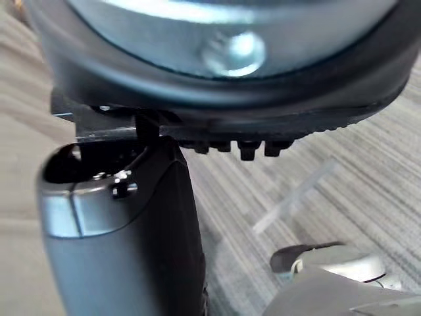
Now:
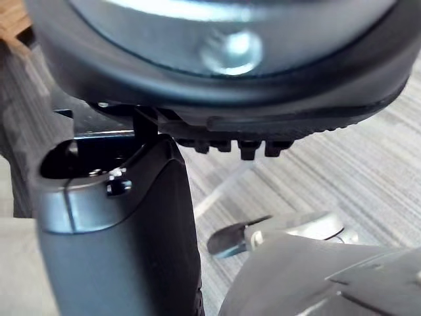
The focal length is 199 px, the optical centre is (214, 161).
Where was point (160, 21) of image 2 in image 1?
moved
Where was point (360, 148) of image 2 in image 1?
out of view
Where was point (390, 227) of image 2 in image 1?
out of view
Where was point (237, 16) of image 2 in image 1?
moved
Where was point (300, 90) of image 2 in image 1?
on the gripper
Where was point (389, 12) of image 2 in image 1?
on the gripper
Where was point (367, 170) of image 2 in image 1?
out of view
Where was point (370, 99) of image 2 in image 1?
on the gripper
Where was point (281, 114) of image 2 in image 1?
on the gripper
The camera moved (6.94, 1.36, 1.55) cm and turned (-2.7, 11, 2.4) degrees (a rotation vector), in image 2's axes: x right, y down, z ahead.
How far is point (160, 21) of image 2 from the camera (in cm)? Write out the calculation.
Same point in image 1: it moved, so can't triangulate
Depth by eye ≈ 4.3 cm
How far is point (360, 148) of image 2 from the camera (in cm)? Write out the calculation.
Same point in image 1: out of view, so can't triangulate
Depth by eye ≈ 58.2 cm
